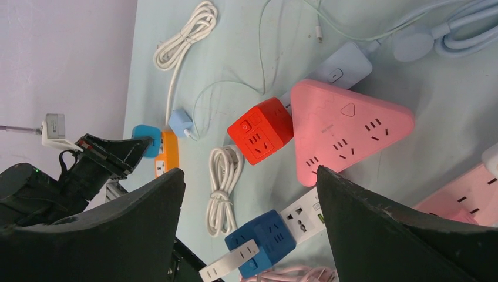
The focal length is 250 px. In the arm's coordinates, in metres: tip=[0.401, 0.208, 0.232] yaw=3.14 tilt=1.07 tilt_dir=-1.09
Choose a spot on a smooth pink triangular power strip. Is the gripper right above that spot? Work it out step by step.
Smooth pink triangular power strip: at (350, 123)
Going straight down, the gripper lands at: (353, 157)
Gap right in the image ~ 0.001 m
Gap up in the image ~ 0.038 m
Image right, in the arm's axes = (cos(yaw), sin(yaw)) = (cos(3.14), sin(3.14)) = (-1.000, 0.002)
Image up, in the arm's axes = (-sin(yaw), cos(yaw)) = (-0.002, -1.000)
Move = gap right * image right + gap up * image up = 0.001 * (-1.000, 0.002) + 0.038 * (-0.002, -1.000) = (-0.001, -0.038) m
Goal = tip + move = (0.401, 0.208) + (-0.001, -0.038) = (0.400, 0.170) m
Distance to move = sqrt((-0.001)**2 + (-0.038)**2) = 0.038 m
Lined up (within 0.02 m)? 0.038 >= 0.02, so no
